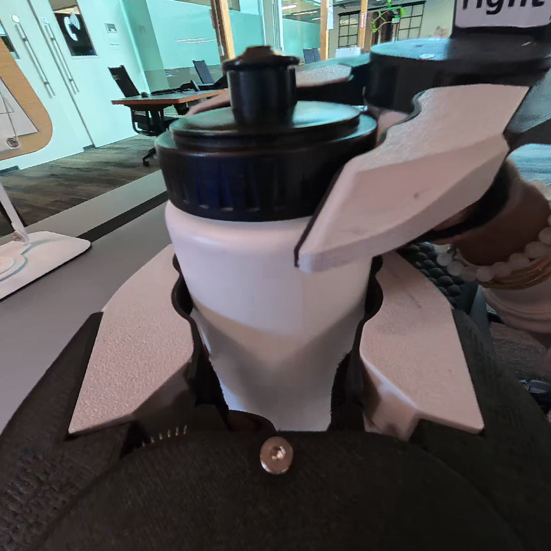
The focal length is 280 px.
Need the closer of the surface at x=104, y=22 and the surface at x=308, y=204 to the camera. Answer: The surface at x=308, y=204 is nearer.
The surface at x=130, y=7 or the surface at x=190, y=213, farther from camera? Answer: The surface at x=130, y=7, I'd say.
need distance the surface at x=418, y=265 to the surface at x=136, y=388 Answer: 31.7 cm
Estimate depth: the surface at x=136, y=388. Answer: Somewhere near 6.6 cm.
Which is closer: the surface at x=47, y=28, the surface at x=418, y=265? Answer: The surface at x=418, y=265 is in front.
